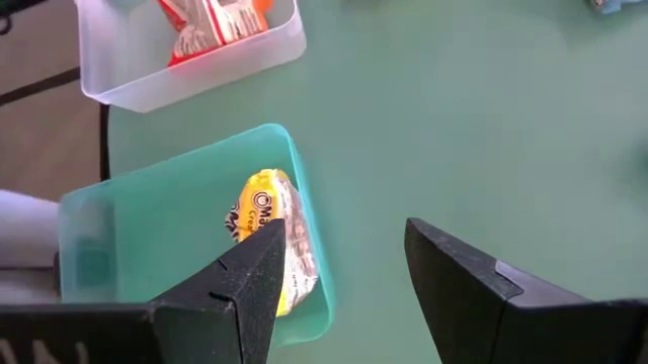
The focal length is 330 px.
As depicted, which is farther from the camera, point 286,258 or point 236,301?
point 286,258

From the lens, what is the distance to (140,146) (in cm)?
40.6

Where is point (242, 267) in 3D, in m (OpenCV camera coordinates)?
(-0.018, 0.018, 0.071)

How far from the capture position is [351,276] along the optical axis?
12.57 inches

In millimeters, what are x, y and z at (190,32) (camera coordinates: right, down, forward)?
(-148, -169, 365)

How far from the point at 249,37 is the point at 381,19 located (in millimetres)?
147

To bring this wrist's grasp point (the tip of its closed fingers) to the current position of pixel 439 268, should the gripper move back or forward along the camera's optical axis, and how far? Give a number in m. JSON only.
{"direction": "back", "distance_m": 0.028}

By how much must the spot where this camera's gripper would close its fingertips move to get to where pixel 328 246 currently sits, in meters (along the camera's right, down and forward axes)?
(-0.005, 0.045, 0.221)

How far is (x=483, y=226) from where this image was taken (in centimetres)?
30.0

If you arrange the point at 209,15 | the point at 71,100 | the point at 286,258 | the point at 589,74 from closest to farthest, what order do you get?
1. the point at 286,258
2. the point at 589,74
3. the point at 209,15
4. the point at 71,100

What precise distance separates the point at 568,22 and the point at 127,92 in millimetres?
463

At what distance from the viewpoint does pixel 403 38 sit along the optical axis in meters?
0.35

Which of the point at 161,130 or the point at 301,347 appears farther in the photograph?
the point at 161,130

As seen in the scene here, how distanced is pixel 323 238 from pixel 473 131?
181 millimetres

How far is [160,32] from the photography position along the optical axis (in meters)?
0.41

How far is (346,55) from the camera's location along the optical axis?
0.36 meters

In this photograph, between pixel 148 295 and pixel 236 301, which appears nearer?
pixel 236 301

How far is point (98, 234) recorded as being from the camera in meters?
0.37

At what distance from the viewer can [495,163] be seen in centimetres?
30.8

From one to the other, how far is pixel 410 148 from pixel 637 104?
7.83 inches

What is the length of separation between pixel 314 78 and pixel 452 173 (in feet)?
0.59

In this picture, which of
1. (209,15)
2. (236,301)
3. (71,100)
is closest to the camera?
(236,301)

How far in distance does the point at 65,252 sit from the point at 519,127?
468 mm

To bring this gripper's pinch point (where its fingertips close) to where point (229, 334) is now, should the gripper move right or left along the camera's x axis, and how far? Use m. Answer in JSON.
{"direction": "left", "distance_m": 0.027}

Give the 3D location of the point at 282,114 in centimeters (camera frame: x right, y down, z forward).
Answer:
(-4.5, -7.7, 36.9)

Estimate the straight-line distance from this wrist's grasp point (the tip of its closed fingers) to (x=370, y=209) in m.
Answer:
0.22

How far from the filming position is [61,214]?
1.090 ft
